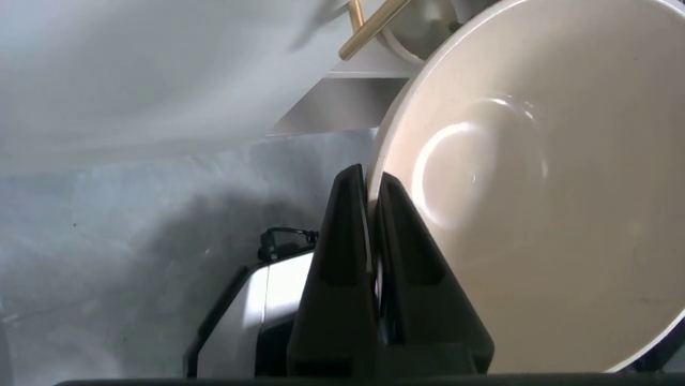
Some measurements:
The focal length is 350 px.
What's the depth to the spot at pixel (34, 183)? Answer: ~23.0 inches
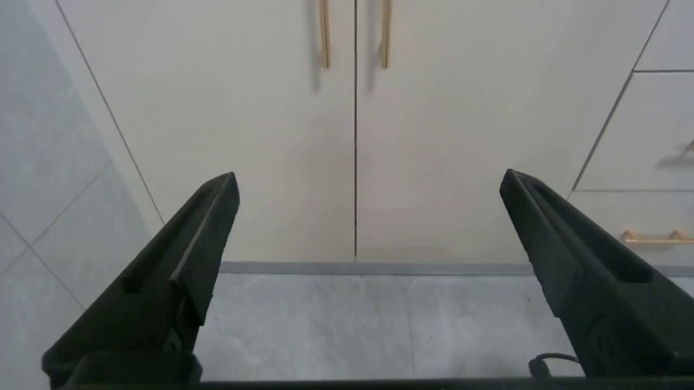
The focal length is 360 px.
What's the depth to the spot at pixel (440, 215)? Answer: ~27.3 inches
